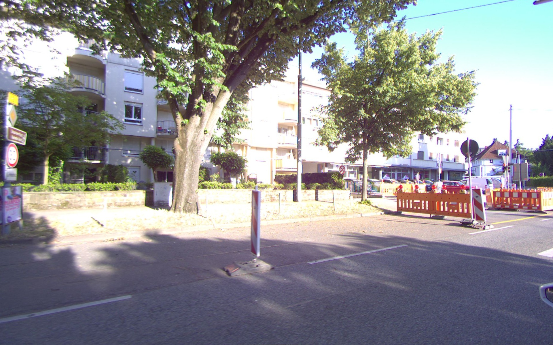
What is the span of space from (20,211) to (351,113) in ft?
45.1

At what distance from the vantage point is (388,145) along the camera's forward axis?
1760 centimetres

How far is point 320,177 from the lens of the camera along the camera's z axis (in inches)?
841

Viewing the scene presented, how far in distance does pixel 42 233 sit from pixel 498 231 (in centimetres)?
1268

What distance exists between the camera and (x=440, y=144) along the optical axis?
167 feet

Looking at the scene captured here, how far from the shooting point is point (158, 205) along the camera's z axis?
41.0ft

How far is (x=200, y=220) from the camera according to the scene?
939 cm

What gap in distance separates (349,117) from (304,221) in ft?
21.7

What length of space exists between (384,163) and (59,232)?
1567 inches

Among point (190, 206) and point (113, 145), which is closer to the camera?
point (190, 206)

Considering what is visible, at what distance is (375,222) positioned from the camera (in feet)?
34.1

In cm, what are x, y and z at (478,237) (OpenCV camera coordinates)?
(529, 161, 749)

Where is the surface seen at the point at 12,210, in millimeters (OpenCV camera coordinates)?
(-6815, 890, 7259)

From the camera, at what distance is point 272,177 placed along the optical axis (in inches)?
1179

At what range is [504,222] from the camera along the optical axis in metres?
10.3

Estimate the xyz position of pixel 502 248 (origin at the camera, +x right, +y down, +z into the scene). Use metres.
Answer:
(4.95, 1.58, 6.28)

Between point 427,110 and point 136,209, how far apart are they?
42.9 feet

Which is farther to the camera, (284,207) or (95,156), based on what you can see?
(95,156)

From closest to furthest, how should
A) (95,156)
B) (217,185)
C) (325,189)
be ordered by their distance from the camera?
1. (217,185)
2. (325,189)
3. (95,156)

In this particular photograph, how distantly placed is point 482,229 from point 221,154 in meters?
20.5

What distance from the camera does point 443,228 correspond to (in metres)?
9.09

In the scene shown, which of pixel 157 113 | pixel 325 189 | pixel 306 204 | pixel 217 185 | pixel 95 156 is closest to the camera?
pixel 306 204
